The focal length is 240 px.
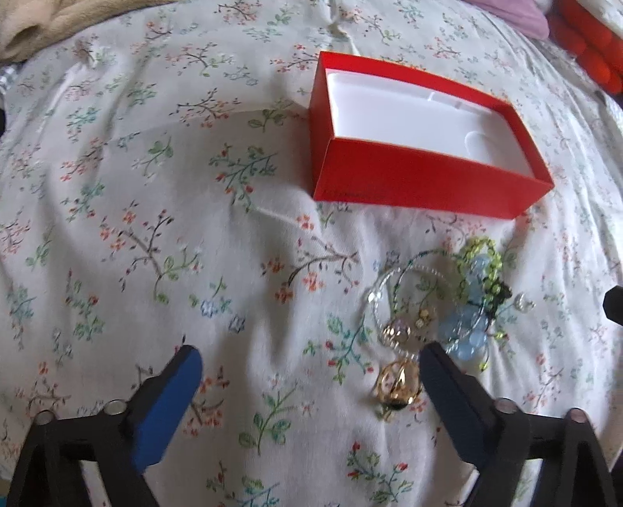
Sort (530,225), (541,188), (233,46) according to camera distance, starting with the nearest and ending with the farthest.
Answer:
1. (541,188)
2. (530,225)
3. (233,46)

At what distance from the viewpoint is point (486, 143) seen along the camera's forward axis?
0.185 m

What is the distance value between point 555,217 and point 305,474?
1.015 feet

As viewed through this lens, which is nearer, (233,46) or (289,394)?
(289,394)

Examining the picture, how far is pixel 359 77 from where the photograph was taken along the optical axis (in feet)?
0.571

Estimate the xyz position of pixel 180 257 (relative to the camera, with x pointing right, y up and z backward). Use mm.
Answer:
(-78, 3, -156)

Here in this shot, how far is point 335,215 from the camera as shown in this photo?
0.180m

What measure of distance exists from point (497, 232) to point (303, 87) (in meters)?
0.203

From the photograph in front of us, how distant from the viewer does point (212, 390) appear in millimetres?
137

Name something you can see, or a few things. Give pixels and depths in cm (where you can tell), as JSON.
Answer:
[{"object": "floral-sheeted bed", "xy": [156, 195], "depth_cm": 16.9}, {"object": "empty open red cardboard box", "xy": [420, 184], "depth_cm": 16.2}, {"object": "gold ring", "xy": [396, 380]}]

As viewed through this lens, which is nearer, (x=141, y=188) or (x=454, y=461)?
(x=454, y=461)

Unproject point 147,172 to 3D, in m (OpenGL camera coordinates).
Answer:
(-0.119, 0.065, -0.174)

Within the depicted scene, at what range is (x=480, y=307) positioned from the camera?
160mm

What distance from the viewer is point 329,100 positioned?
0.451 feet

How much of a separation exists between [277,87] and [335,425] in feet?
0.820

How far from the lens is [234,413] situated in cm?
13.3

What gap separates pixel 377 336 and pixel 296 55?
0.258 meters

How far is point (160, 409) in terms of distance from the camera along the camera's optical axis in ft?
0.219
